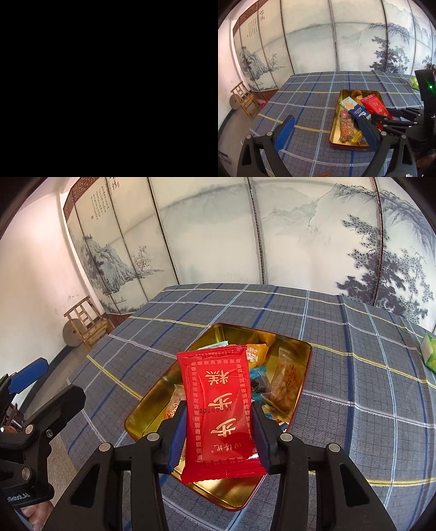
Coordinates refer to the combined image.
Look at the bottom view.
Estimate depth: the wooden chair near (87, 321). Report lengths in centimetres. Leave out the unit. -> 157.0
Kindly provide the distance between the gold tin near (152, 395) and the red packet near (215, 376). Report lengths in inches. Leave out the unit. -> 5.3
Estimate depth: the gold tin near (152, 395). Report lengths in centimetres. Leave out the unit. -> 22.0
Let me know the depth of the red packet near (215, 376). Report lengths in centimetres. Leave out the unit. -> 12.8
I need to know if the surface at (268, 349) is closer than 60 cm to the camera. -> yes
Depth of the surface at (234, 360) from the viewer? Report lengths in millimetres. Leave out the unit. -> 135
